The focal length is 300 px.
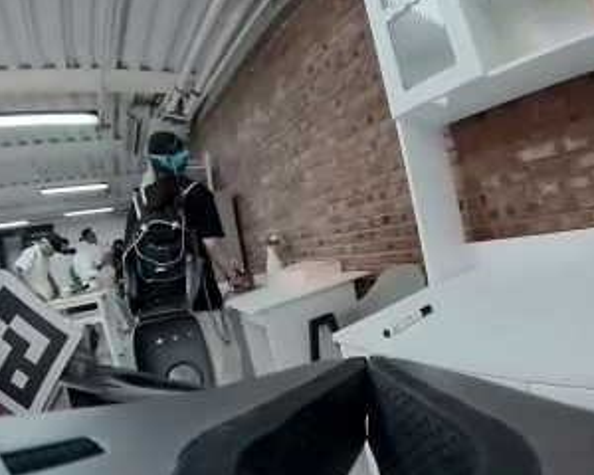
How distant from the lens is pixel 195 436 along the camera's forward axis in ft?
0.23

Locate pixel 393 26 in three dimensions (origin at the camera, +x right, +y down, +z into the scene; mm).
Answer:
(258, -624, 724)

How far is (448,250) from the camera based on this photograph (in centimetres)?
83.1

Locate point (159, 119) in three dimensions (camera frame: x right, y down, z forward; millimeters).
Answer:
(-1743, -1405, 3510)

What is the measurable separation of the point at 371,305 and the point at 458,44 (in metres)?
1.03

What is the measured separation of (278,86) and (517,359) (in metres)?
2.09

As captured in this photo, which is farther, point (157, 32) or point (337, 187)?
point (157, 32)

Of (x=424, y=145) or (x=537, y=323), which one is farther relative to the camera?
(x=424, y=145)

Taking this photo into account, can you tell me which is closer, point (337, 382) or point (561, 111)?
point (337, 382)

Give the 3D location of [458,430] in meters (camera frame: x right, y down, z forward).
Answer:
(0.037, 0.049, 0.061)

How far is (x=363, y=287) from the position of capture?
146.9 centimetres

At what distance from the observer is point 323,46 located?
58.35 inches

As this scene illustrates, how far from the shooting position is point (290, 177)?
1.98m

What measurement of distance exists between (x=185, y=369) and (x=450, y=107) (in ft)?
4.75

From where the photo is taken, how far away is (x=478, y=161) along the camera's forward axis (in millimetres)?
869

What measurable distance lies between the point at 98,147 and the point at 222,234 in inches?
161.82

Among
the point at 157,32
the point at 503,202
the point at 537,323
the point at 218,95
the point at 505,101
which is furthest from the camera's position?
the point at 218,95

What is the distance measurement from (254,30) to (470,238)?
85.77 inches

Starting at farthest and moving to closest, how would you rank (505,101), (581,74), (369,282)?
(369,282) > (505,101) > (581,74)

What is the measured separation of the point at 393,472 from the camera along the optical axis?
8.7cm

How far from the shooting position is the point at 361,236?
58.23 inches

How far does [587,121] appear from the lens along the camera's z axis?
1.788 feet

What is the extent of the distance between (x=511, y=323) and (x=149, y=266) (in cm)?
131.2
